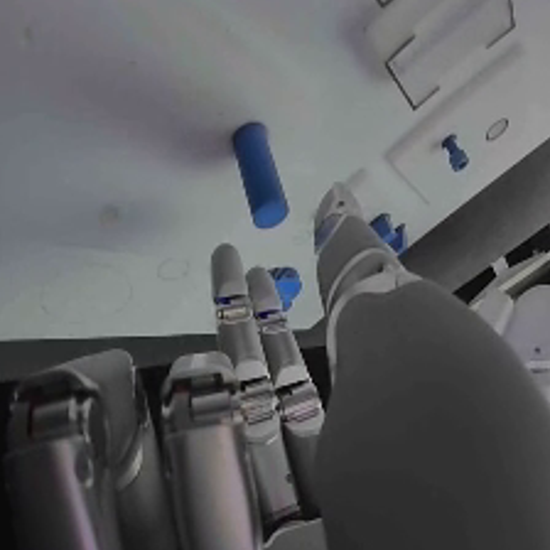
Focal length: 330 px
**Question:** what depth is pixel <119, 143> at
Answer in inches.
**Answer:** ~5.1 in

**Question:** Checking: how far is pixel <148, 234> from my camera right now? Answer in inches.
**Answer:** ~7.1 in

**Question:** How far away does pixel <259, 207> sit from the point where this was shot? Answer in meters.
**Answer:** ~0.136 m

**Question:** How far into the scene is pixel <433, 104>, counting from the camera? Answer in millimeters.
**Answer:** ~186 mm

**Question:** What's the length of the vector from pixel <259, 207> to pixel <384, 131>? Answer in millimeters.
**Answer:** ~109 mm

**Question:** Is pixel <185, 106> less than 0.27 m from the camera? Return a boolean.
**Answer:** true

